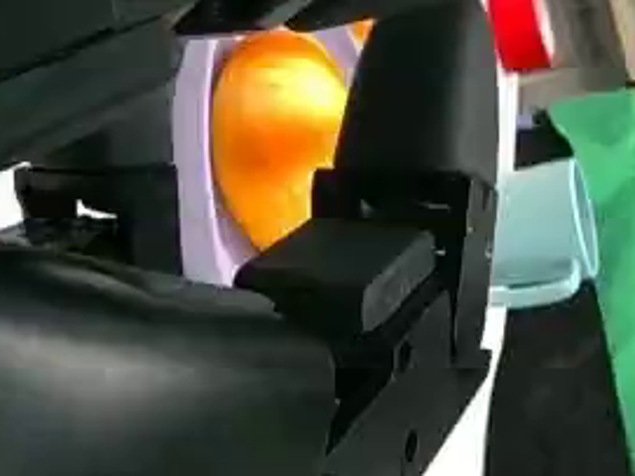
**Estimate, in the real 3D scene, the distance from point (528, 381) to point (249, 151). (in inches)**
28.0 inches.

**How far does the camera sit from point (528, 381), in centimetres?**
98.7 centimetres.

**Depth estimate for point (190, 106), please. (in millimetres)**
314 millimetres.

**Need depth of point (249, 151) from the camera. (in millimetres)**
346 millimetres.

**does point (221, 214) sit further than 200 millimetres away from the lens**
Yes.

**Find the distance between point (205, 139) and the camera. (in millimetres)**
312 millimetres.

